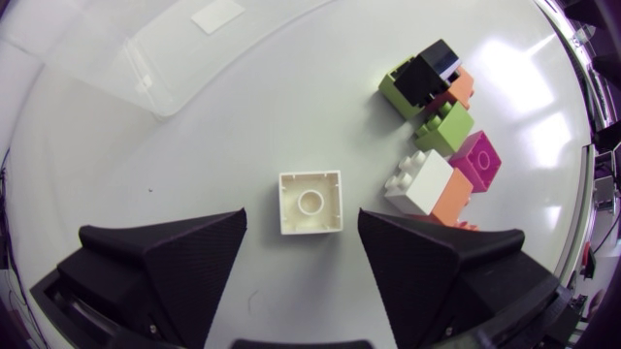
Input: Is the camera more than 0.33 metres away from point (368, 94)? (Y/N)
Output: N.
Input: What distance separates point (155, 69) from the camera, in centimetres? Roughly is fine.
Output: Estimated at 15 centimetres.
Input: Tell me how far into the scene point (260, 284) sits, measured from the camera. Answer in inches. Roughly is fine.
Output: 5 inches or so.
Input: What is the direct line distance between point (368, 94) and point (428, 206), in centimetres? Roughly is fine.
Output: Best guess: 9 centimetres.
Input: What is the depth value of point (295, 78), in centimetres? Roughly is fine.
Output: Its depth is about 15 centimetres.
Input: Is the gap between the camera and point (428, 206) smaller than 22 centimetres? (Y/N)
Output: Y.
